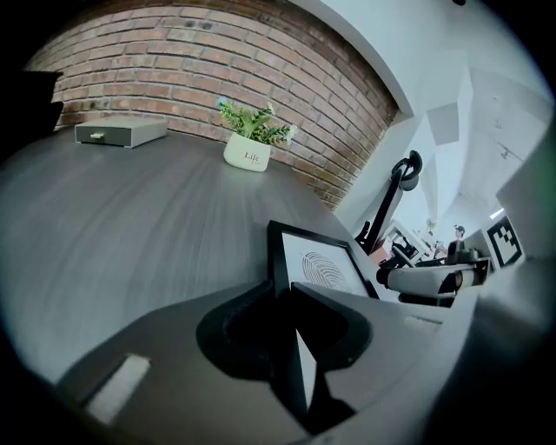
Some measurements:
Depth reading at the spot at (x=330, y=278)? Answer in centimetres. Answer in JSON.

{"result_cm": 14.5}

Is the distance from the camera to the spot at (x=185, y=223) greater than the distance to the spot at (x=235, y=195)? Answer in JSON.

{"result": false}

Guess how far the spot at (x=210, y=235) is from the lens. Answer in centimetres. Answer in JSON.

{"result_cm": 12.8}

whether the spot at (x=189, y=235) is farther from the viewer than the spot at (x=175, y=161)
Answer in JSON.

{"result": false}

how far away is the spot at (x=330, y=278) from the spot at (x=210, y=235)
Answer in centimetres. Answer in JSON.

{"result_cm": 14.5}

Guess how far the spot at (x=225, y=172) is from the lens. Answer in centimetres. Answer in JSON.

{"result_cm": 26.3}

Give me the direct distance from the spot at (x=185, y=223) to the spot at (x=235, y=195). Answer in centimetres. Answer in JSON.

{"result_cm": 10.0}

